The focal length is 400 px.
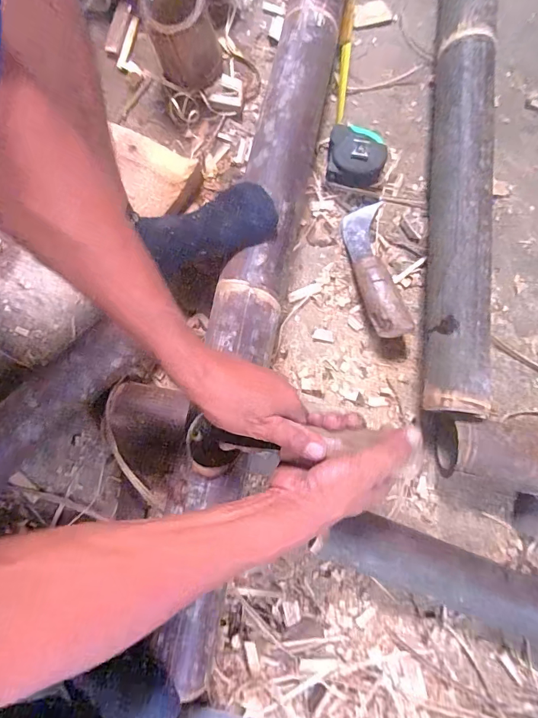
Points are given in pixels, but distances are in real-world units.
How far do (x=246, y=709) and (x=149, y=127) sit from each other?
76.0 centimetres

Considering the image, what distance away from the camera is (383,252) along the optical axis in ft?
1.839

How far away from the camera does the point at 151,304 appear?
30.1cm

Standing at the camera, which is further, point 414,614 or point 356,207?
point 356,207

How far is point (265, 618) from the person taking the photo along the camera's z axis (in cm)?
48.5

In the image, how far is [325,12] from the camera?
1.711 ft

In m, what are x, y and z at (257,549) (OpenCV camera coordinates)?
(-0.009, 0.145, 0.314)

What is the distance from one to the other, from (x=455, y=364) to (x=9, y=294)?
1.926ft

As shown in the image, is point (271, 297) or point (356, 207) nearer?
point (271, 297)

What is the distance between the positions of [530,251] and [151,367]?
1.792 ft

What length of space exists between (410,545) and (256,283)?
333mm

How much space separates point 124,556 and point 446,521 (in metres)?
0.401

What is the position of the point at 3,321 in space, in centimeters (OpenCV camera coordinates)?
(-36.2, -5.3, 54.4)

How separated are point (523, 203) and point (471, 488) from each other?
40.5 cm

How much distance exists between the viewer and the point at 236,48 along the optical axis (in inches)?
24.00

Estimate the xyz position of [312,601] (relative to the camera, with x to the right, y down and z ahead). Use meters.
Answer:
(0.052, 0.290, 0.494)

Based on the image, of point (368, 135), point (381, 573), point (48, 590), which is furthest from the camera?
point (368, 135)

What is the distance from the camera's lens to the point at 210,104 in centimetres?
58.2

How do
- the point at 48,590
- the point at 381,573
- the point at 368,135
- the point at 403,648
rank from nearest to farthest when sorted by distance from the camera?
the point at 48,590 < the point at 381,573 < the point at 403,648 < the point at 368,135

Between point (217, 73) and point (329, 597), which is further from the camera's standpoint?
point (217, 73)

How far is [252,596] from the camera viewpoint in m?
0.492

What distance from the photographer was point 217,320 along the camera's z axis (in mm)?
440

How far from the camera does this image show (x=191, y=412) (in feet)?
1.429
